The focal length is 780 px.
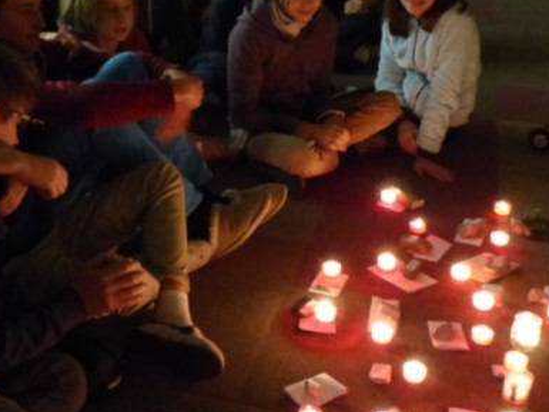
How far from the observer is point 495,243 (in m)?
2.84

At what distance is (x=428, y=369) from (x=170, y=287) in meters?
0.78

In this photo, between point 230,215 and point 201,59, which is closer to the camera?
point 230,215

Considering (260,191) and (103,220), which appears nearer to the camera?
(103,220)

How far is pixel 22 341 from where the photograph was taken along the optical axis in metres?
1.68

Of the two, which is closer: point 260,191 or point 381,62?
point 260,191

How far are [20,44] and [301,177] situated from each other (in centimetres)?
125

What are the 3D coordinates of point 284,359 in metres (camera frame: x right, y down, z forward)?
(0.03, 0.44, 2.21)

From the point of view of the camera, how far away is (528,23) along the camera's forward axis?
20.0 ft

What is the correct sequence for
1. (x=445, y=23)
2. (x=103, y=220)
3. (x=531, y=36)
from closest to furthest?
(x=103, y=220)
(x=445, y=23)
(x=531, y=36)

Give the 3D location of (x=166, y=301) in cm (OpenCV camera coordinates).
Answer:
(-31, 28, 225)

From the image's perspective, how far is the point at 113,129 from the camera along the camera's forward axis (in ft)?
7.92

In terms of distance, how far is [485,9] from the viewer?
21.3 feet

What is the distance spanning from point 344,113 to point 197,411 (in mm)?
1801

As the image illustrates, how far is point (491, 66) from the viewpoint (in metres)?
5.01

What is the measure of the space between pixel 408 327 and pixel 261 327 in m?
0.45

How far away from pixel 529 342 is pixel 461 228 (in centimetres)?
75

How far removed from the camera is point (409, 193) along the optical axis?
10.8 ft

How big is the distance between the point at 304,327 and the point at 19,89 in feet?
3.60

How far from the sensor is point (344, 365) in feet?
7.22

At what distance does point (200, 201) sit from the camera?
105 inches

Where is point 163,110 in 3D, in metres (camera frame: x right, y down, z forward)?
(-0.35, -0.30, 2.43)

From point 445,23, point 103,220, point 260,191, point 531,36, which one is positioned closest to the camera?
point 103,220
